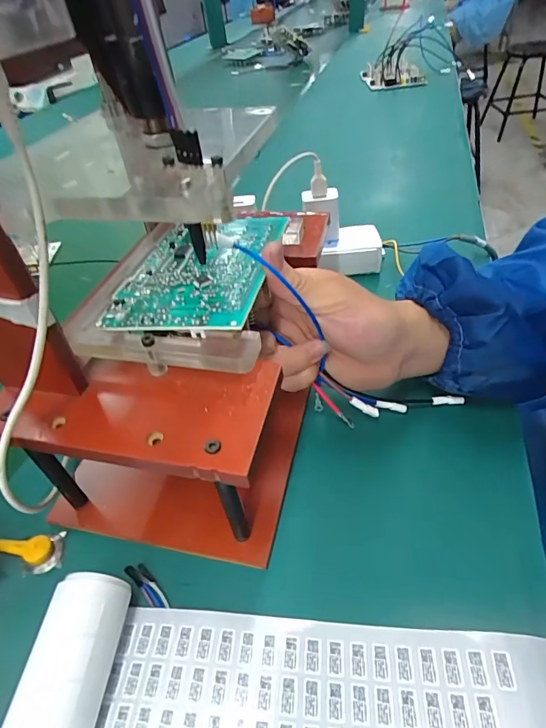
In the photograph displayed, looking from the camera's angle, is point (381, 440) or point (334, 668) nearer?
point (334, 668)

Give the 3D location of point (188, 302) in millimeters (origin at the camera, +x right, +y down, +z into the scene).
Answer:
(-47, -34, 235)

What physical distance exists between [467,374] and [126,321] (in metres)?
0.22

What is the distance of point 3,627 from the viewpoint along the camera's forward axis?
23.7 cm

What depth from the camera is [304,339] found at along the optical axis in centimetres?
29.2

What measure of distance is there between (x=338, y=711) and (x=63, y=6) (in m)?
0.32

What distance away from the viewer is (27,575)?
0.26 m

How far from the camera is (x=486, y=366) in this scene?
0.899ft

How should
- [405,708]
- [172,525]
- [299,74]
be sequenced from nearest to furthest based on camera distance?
[405,708] → [172,525] → [299,74]

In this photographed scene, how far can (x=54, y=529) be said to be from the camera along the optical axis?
0.27 meters

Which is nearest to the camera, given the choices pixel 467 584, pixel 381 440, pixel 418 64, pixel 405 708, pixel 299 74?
pixel 405 708

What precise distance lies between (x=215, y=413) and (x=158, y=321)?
0.06m

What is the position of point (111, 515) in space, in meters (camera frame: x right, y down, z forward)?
(-0.104, 0.098, 0.274)

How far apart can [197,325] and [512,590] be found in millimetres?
219

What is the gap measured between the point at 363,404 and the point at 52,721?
0.23 m

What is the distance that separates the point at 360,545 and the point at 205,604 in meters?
0.10

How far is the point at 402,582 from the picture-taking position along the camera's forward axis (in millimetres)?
237

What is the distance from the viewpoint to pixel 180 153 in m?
0.18

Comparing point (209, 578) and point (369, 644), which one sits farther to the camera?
point (209, 578)

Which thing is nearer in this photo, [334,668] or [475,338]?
[334,668]

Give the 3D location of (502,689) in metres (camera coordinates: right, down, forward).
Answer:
(0.104, 0.147, 0.191)

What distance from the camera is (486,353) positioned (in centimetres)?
26.6

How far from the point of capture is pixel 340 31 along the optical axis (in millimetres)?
1768
